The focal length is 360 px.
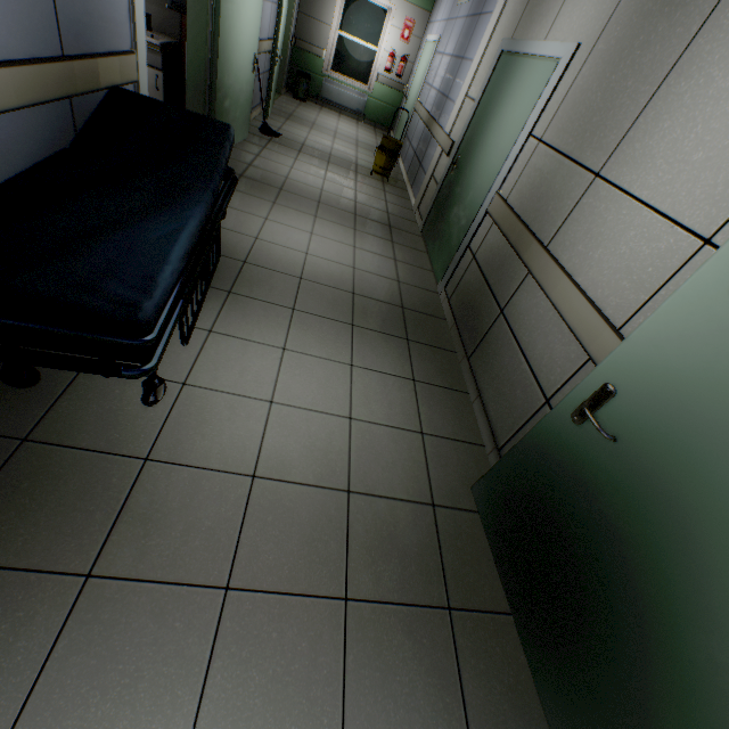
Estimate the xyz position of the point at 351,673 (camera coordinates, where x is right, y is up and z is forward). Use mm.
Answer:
(-51, -1192, 1405)

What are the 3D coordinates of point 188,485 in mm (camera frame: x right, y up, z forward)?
(-823, -567, 1704)

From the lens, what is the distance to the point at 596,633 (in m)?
1.35

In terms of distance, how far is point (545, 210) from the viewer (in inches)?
100

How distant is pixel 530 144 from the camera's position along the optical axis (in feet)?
9.66

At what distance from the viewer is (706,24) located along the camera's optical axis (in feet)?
5.54

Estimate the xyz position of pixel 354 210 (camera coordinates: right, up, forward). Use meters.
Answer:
(-0.13, 2.13, 5.02)

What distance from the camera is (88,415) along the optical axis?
70.4 inches

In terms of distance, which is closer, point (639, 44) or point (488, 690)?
point (488, 690)

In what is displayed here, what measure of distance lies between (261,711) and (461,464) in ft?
5.17

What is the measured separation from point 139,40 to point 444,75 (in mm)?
5184

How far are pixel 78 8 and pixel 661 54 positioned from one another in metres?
3.14

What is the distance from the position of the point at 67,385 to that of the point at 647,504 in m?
2.59

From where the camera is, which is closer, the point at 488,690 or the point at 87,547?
the point at 87,547

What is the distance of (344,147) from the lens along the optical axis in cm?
739

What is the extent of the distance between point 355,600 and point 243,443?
934 millimetres

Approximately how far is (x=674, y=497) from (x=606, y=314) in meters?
0.97

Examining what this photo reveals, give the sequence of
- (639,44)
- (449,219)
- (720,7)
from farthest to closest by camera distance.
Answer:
(449,219)
(639,44)
(720,7)

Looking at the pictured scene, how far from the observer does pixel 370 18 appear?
883cm

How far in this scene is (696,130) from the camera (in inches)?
63.6

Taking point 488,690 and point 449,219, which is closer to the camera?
point 488,690

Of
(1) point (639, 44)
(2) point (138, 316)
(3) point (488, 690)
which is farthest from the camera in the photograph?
(1) point (639, 44)

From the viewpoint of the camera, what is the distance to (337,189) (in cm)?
540
